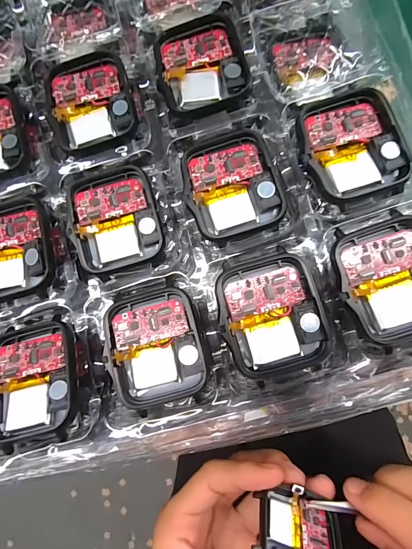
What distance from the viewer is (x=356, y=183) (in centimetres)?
12.6

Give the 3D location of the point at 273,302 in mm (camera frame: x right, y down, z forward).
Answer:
(26, 11, 122)

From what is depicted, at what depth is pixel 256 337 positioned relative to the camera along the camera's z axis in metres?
0.12

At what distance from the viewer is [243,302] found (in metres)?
0.12

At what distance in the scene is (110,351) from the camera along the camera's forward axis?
0.13 metres

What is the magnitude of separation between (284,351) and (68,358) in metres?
0.09

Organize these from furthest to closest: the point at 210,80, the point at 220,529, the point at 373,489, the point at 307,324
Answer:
the point at 220,529 > the point at 373,489 > the point at 210,80 > the point at 307,324

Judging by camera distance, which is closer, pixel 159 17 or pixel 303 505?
pixel 159 17

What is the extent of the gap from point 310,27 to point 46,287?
0.16 m

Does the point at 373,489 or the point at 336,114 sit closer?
the point at 336,114

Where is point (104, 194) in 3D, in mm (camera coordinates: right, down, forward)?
(-45, -35, 138)

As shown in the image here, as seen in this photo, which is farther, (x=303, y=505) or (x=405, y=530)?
(x=303, y=505)

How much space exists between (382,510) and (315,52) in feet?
0.71

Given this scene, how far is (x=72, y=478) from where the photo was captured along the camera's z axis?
0.84 meters

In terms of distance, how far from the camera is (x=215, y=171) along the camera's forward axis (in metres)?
0.14

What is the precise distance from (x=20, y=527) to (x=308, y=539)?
1028 millimetres

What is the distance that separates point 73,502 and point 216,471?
0.91m

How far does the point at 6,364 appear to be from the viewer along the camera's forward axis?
0.13 m

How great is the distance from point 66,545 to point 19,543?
12.7 centimetres

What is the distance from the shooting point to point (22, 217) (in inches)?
5.57

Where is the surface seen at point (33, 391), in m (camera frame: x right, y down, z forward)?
(-0.070, 0.047, 0.128)

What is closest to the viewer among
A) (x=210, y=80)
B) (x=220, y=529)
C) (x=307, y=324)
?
(x=307, y=324)

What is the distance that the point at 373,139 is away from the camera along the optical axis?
12.8 cm
